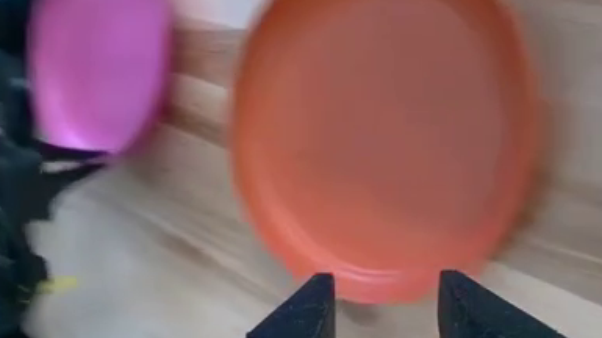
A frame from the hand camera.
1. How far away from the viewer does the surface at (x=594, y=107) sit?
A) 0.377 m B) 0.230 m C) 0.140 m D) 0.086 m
B
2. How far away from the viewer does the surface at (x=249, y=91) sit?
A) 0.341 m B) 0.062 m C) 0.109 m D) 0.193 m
A
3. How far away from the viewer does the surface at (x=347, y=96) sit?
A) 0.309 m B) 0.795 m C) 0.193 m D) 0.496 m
A
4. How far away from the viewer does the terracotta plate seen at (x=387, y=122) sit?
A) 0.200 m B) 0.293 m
B
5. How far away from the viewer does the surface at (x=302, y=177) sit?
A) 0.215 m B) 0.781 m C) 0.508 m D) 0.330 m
D
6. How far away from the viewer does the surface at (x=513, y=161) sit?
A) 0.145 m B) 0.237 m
B
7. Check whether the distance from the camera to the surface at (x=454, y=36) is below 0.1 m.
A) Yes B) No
B
